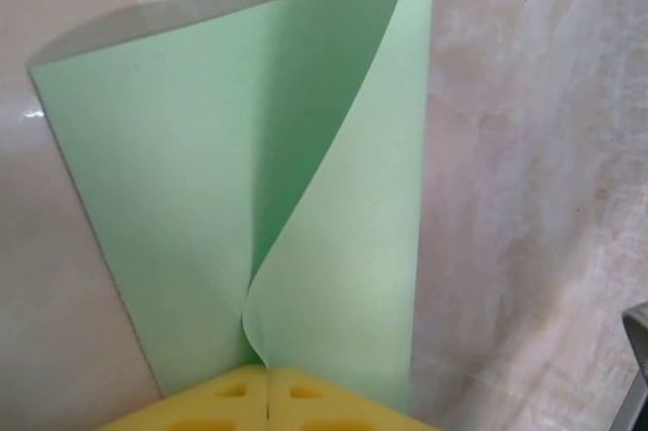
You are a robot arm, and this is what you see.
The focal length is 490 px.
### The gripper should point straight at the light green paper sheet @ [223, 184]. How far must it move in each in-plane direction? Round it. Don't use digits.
One centimetre to the left, four centimetres up.

